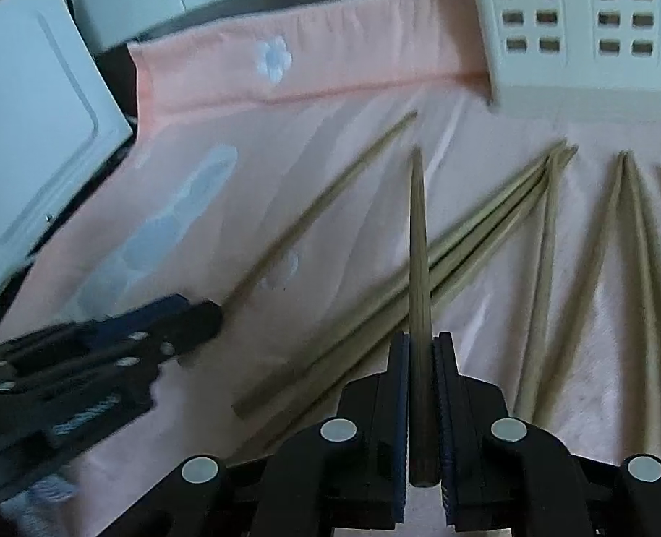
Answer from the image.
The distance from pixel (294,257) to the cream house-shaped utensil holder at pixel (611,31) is 235 mm.
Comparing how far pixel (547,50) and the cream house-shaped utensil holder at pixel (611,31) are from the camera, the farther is pixel (547,50).
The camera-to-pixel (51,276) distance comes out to 359 mm.
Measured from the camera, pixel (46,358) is 184 mm away.
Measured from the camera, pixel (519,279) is 191 mm away.
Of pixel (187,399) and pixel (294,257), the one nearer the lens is pixel (187,399).
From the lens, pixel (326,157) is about 316 mm away.
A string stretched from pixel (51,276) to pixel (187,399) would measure 245 mm.
